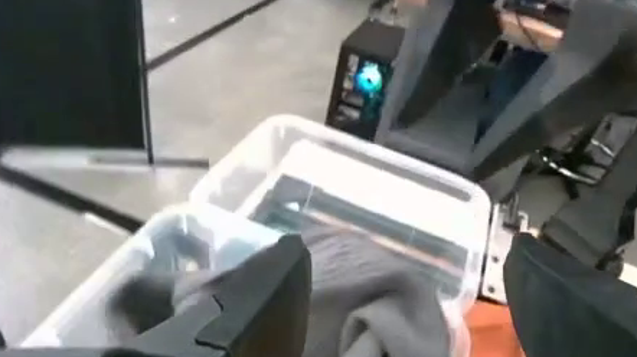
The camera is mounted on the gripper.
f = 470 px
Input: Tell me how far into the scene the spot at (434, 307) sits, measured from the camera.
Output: about 313 millimeters
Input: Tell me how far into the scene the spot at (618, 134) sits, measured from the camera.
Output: about 2734 millimeters
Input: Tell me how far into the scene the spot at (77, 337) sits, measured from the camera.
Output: about 319 millimeters
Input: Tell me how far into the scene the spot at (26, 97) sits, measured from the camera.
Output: about 1636 millimeters
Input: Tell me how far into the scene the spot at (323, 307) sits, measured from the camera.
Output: about 321 millimeters
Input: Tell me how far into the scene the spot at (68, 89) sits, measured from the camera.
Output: about 1634 millimeters
